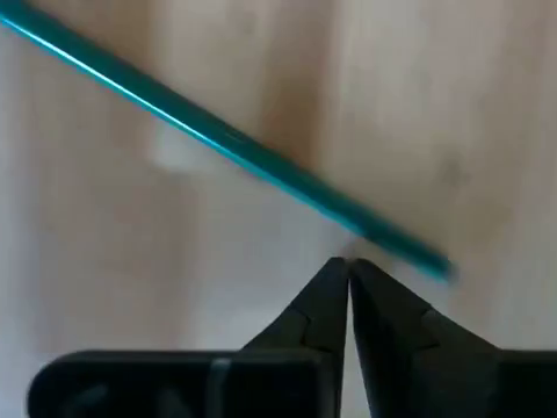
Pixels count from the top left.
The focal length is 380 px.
To aim the arm at the green pencil at pixel (215, 134), jog it 1.4 inches left and 1.6 inches up.
